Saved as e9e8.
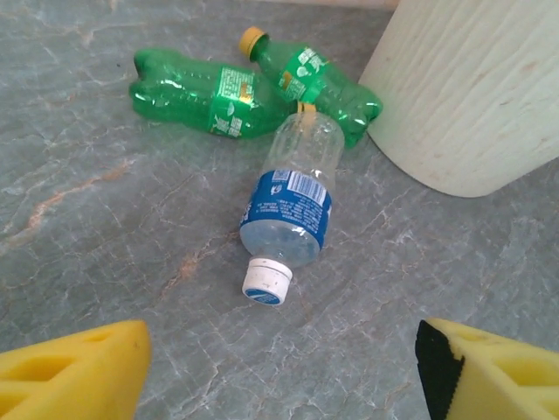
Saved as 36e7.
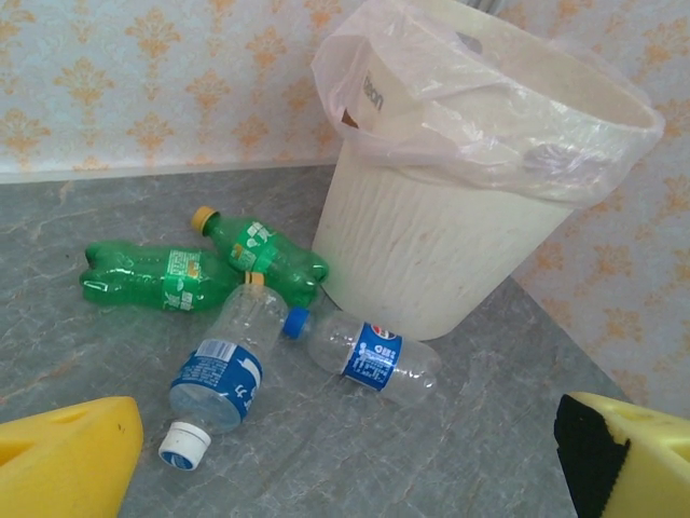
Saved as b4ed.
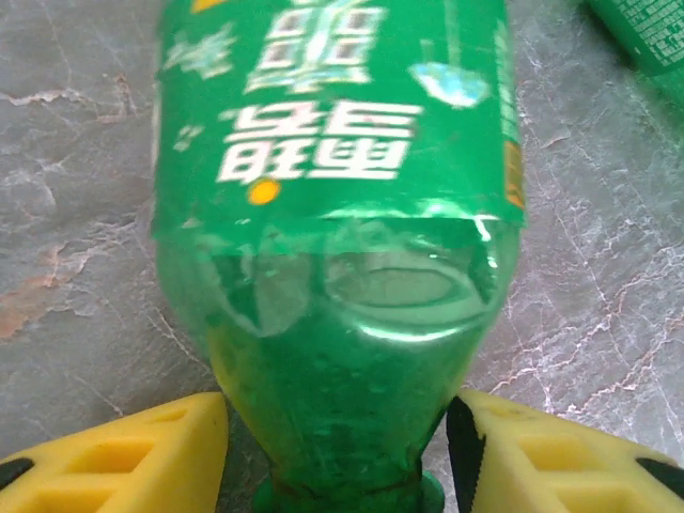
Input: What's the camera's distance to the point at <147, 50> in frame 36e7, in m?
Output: 0.485 m.
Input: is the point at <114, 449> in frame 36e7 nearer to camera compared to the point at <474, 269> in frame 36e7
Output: Yes.
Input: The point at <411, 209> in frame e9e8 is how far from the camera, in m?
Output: 0.355 m.
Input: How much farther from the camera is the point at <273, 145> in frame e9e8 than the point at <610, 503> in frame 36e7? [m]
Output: 0.208 m.
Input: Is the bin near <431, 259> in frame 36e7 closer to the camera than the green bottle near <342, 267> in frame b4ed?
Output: No.
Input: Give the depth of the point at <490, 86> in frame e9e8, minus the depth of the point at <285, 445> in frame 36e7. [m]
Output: -0.093 m.
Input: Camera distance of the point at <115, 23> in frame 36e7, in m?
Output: 0.450 m.
